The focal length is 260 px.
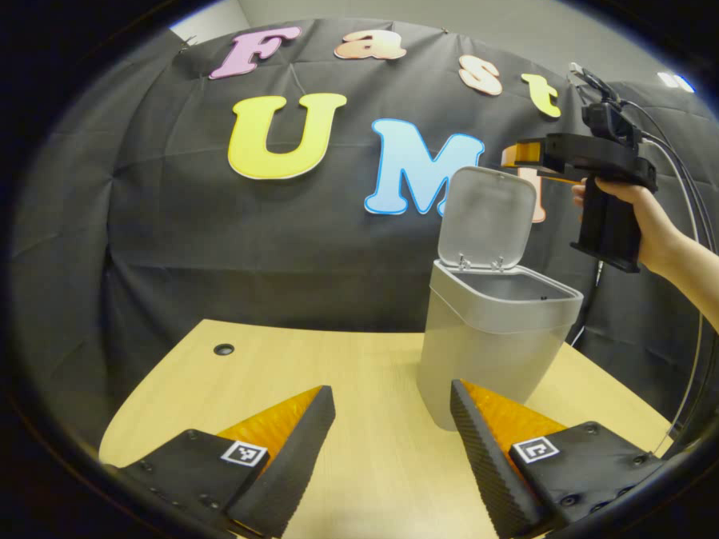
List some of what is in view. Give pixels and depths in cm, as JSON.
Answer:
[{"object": "grey garbage bin", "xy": [488, 350], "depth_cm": 29.9}, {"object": "light wood table", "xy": [319, 365], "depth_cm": 55.2}]

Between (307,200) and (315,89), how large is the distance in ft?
1.30

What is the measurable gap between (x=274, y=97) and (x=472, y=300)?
0.79 metres

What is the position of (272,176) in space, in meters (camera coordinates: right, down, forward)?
(-0.243, -0.290, 0.634)

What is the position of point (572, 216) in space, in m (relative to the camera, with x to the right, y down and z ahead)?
(0.776, -0.237, 0.685)

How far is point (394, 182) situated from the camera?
25.34 inches

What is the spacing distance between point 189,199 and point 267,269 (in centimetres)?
35.8

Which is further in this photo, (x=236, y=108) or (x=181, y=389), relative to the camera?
(x=236, y=108)

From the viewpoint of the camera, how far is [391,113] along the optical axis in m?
0.59

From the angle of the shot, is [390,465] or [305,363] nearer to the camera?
[390,465]

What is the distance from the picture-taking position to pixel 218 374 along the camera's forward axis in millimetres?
470

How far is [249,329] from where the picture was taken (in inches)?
27.31

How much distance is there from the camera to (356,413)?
40.5 cm

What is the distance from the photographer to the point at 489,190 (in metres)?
0.41

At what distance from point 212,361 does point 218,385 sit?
0.341 feet

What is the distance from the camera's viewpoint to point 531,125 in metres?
0.62

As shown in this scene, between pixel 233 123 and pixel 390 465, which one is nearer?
pixel 390 465

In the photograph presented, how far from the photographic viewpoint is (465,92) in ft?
1.90
